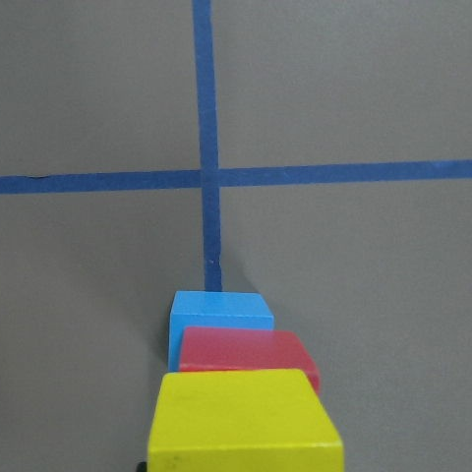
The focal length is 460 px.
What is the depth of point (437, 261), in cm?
25.7
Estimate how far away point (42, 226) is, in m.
0.26
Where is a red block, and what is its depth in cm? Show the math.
Pixel: (208, 348)
Opposite edges: (182, 342), (314, 364)
Apparent size = √((314 - 182)² + (364 - 342)²) = 134 px
Real size ≈ 5.7 cm
Distance = focal length × real size / apparent size = 460 × 5.7 / 134 = 19.6 cm
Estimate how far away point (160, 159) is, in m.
0.26
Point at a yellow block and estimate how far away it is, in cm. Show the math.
Pixel: (235, 420)
Opposite edges: (153, 420), (330, 420)
Apparent size = 330 - 153 = 177 px
Real size ≈ 5.1 cm
Distance = focal length × real size / apparent size = 460 × 5.1 / 177 = 13.3 cm
